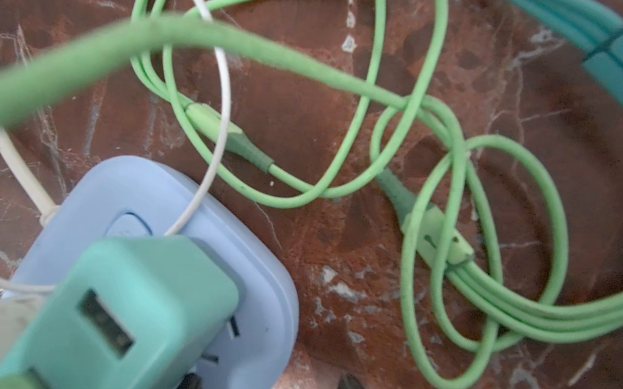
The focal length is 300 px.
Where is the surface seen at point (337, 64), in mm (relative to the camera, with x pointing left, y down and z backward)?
(-9, -50, -131)

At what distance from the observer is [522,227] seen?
0.124 meters

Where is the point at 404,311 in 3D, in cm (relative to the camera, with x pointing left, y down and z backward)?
(-3.0, 3.6, -10.2)

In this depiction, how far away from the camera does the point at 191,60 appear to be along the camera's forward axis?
0.435ft

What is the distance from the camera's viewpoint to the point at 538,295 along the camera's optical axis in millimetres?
121

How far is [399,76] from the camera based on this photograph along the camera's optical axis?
130mm

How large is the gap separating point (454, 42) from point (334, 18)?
48mm

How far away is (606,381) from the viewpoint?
0.388 ft

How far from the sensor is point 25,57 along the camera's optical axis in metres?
0.136

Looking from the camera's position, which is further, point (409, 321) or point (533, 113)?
point (533, 113)

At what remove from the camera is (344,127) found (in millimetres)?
128

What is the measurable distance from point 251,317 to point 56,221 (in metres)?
0.080

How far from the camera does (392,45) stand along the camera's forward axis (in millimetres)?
131

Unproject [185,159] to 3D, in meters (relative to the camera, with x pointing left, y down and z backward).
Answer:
(0.057, -0.015, -0.129)

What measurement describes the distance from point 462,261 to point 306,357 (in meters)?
0.068

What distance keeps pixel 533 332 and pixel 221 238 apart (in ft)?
0.362

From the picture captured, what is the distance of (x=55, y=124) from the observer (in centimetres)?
13.2

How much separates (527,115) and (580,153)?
22 mm

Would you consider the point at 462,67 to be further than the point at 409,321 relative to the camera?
Yes

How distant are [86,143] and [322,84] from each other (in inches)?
4.46
